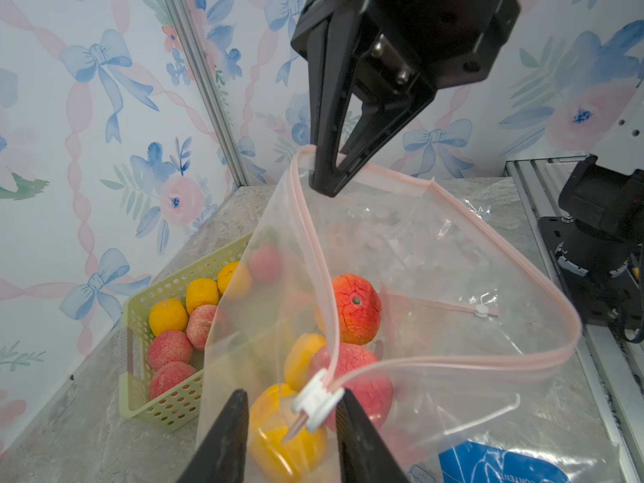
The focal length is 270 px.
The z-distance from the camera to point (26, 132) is 38.5 centimeters.
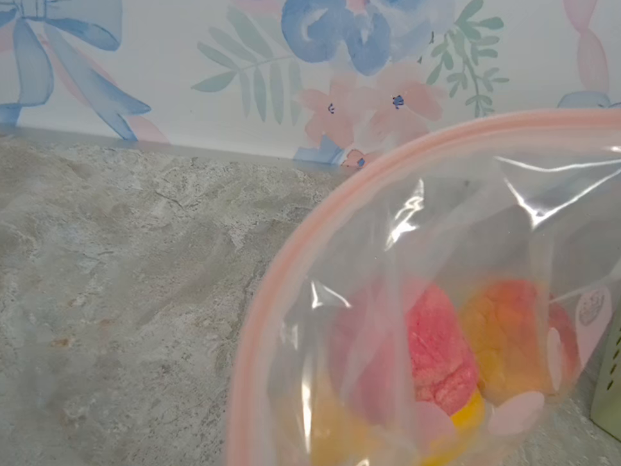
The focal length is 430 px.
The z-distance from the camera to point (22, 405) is 22.9 centimeters.
